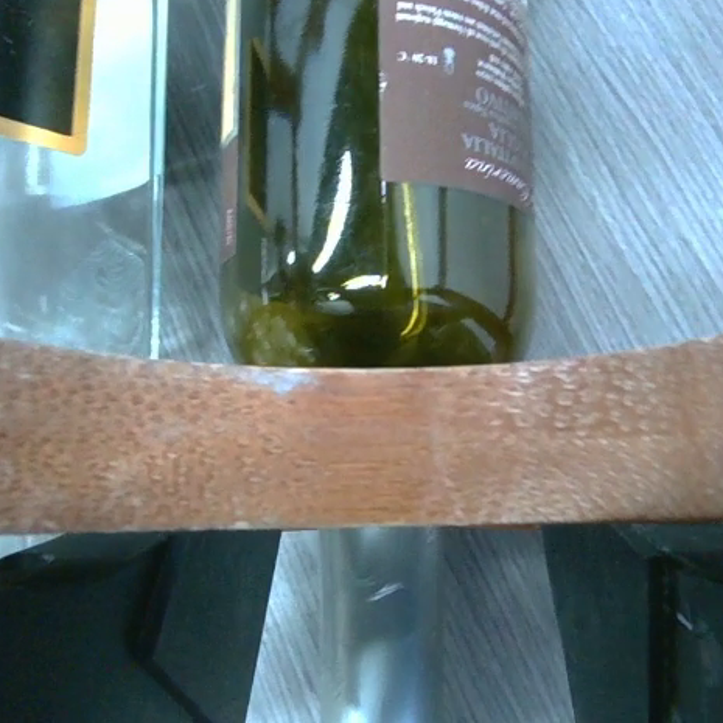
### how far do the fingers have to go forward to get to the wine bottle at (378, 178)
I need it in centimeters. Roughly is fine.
3

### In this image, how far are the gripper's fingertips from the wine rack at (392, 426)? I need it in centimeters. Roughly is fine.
9

